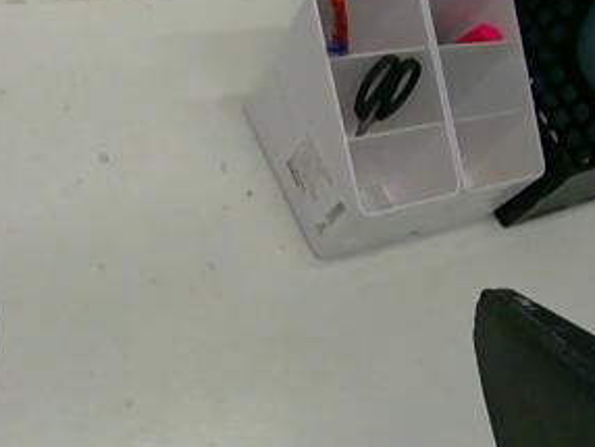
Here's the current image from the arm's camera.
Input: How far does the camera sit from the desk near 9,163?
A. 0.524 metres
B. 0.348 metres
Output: A.
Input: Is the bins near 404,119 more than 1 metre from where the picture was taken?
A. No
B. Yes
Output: A.
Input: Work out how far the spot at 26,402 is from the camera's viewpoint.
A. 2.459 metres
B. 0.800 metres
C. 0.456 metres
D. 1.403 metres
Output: C.
